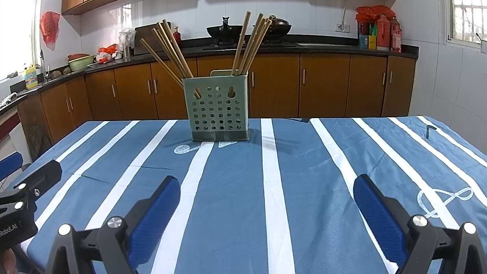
Width-wise, the green perforated utensil holder comes in at 131 mm.
The wooden chopstick at <259, 18> lies at roughly 327 mm from the camera.
